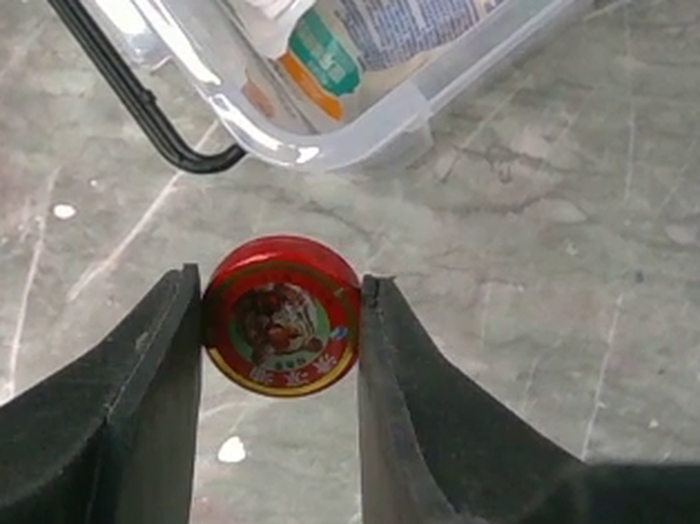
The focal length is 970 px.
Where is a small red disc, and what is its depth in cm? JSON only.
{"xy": [284, 286], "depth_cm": 14.9}
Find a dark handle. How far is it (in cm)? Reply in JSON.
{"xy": [74, 18], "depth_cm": 28.1}
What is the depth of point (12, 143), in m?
0.364
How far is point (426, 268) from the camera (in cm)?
33.7
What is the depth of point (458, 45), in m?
0.218
